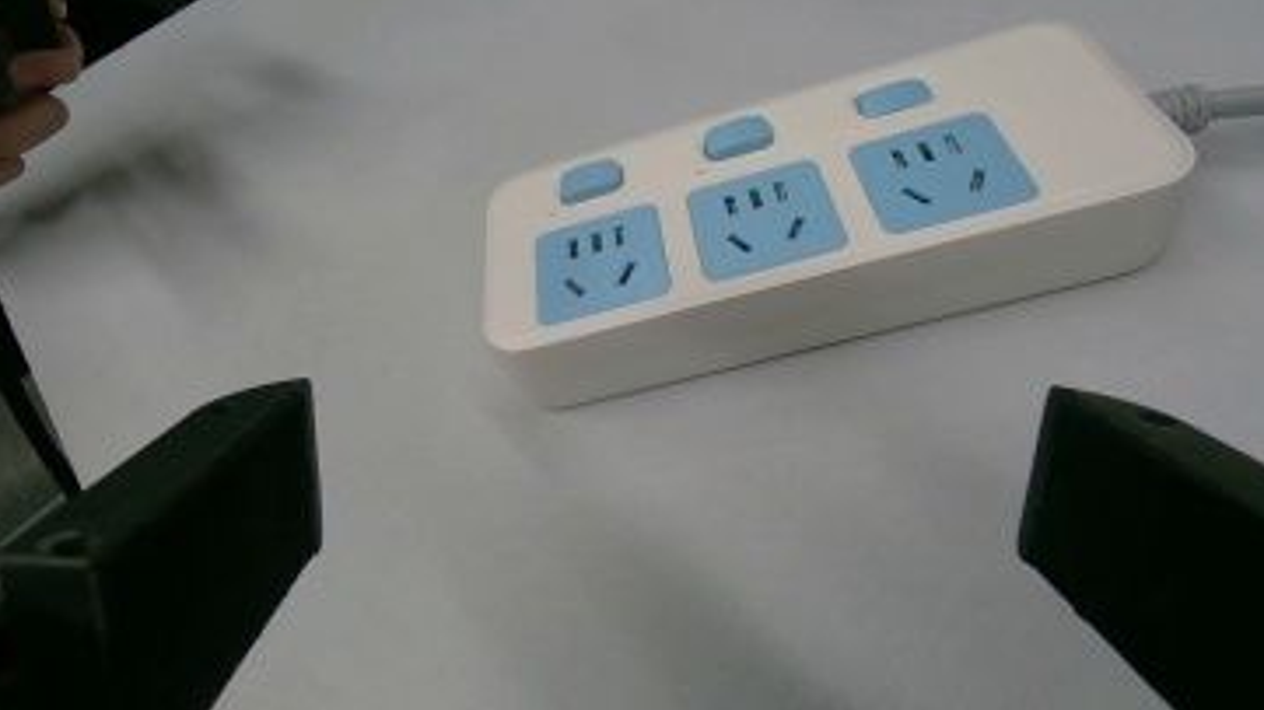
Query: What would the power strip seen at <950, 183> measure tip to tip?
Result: It measures roughly 16.4 centimetres.
